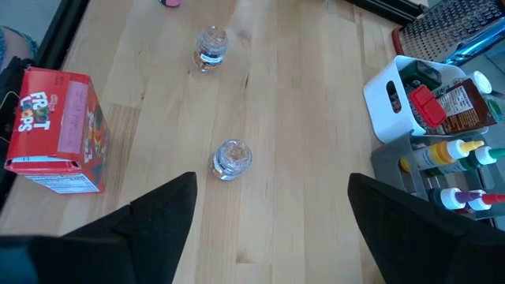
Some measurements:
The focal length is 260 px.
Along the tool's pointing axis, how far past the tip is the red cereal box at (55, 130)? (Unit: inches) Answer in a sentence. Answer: The gripper's remaining advance to be level with the red cereal box at (55, 130) is 2.6 inches.
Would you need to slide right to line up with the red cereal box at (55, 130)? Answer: Nope.
